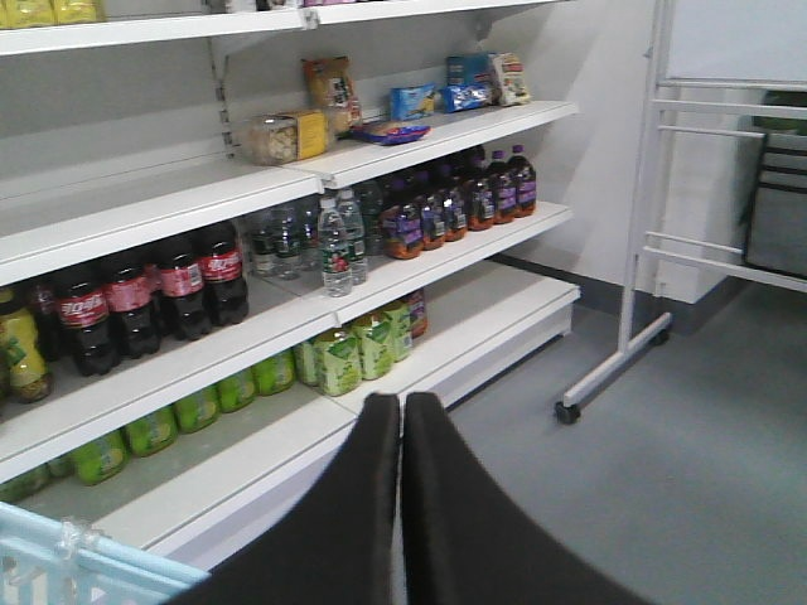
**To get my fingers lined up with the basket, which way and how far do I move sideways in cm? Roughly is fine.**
16 cm to the left

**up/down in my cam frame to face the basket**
down

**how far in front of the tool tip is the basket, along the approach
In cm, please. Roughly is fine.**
12 cm

